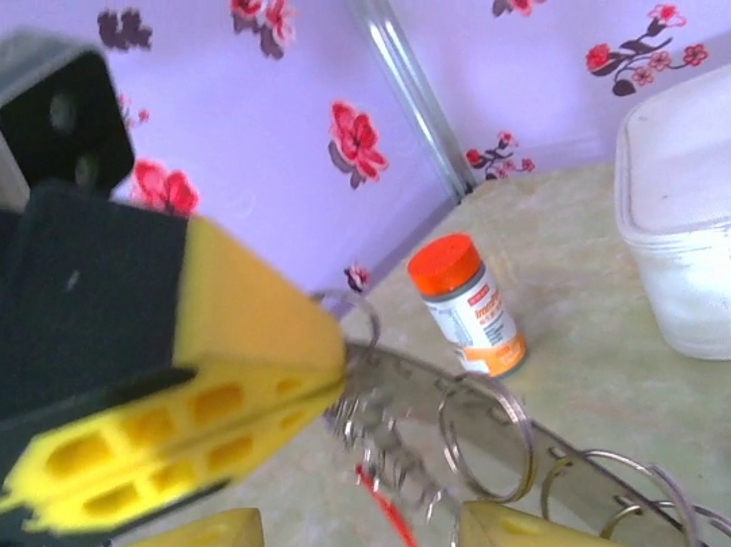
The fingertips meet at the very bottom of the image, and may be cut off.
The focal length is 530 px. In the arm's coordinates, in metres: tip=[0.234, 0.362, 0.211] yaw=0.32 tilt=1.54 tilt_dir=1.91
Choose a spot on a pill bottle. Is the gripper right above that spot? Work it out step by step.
Pill bottle: at (447, 270)
Where the gripper would land: below the image
Gap right in the image ≈ 0.026 m
Gap up in the image ≈ 0.276 m
Image right, in the arm's axes = (cos(yaw), sin(yaw)) = (cos(0.32), sin(0.32)) = (0.949, 0.315)
Image up, in the arm's axes = (-sin(yaw), cos(yaw)) = (-0.315, 0.949)
Move = gap right × image right + gap up × image up = 0.026 × (0.949, 0.315) + 0.276 × (-0.315, 0.949) = (-0.062, 0.270) m
Goal = tip + move = (0.234, 0.362) + (-0.062, 0.270) = (0.172, 0.632) m
Length of the move = √((-0.062)² + 0.270²) = 0.277 m
Lined up (within 0.02 m)? 0.277 ≥ 0.02, so no
